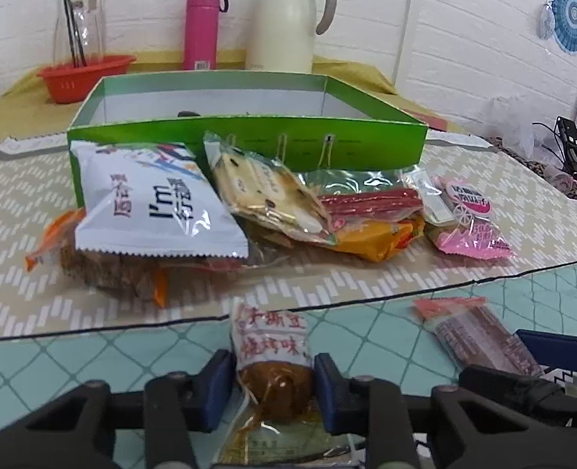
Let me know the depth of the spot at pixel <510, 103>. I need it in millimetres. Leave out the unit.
943

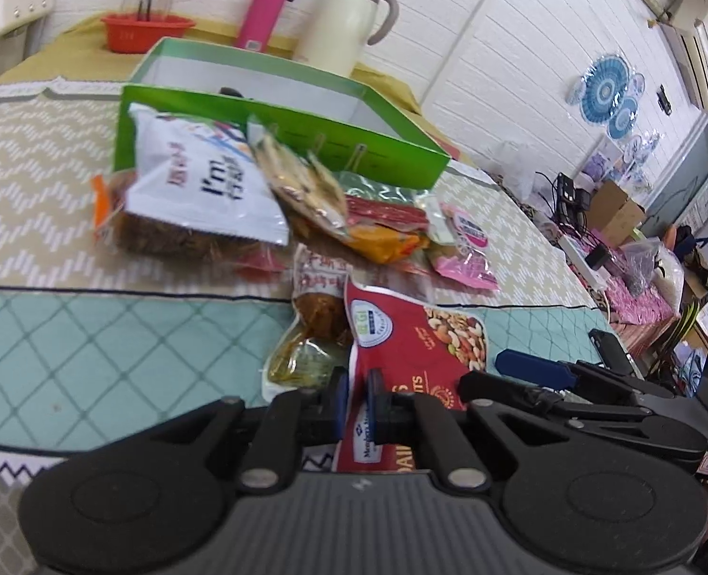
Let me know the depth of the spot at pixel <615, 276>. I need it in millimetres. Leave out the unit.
985

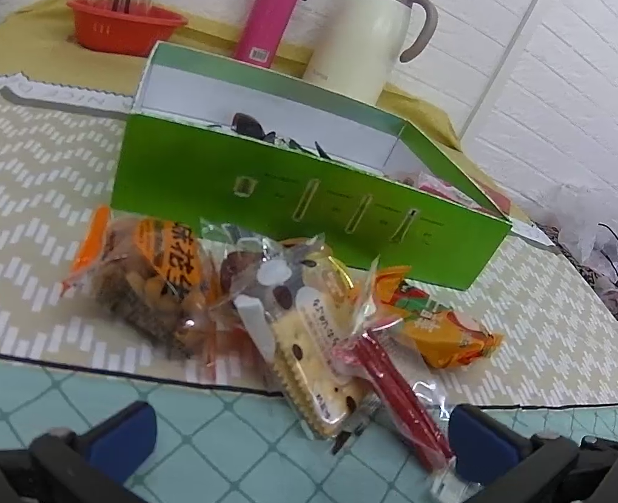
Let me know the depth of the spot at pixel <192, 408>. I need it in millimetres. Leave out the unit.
174

